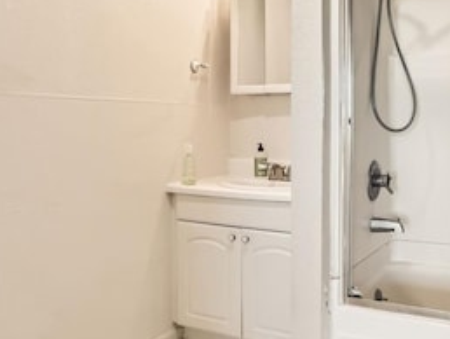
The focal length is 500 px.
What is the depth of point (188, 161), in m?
2.609
